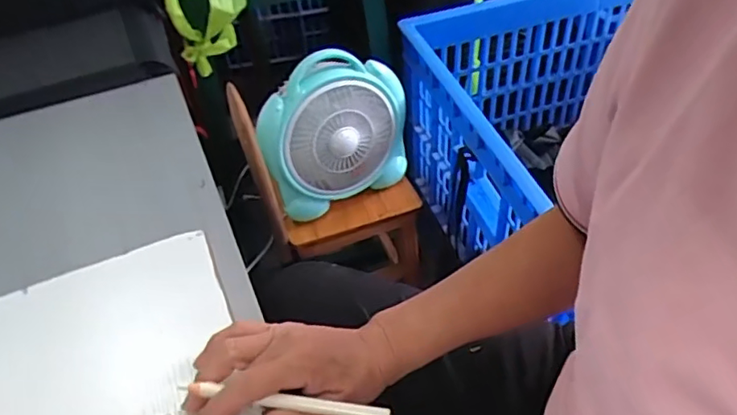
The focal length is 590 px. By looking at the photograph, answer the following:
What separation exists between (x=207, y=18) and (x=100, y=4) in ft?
0.553

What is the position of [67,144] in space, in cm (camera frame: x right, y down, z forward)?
(-34.1, -7.2, 67.2)

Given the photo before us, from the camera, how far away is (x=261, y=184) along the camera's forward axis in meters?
0.848

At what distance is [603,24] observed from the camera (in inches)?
46.45

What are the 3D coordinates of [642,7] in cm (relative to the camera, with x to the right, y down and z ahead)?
(12.5, -9.1, 27.0)

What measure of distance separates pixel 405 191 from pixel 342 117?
0.189 meters

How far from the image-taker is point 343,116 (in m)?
0.871

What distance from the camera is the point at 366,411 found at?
1.259 ft

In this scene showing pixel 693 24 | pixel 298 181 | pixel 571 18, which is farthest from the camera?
pixel 571 18

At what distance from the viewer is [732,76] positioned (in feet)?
0.702

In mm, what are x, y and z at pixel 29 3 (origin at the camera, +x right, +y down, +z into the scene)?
(-530, -319, 926)

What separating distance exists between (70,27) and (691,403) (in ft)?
2.646

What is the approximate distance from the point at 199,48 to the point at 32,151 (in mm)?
326

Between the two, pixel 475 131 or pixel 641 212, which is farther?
pixel 475 131

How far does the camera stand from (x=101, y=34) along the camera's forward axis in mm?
774

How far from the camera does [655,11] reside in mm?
254

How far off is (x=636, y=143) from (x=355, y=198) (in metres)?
0.712

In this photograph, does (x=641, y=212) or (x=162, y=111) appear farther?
(x=162, y=111)

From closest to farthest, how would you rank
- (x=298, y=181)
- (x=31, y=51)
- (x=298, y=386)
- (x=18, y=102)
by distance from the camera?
(x=298, y=386) → (x=18, y=102) → (x=31, y=51) → (x=298, y=181)

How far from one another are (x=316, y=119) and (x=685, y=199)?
0.666 meters

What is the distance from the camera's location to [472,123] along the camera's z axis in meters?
0.927

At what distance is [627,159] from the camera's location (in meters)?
0.264

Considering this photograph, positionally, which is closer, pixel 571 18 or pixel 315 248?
pixel 315 248
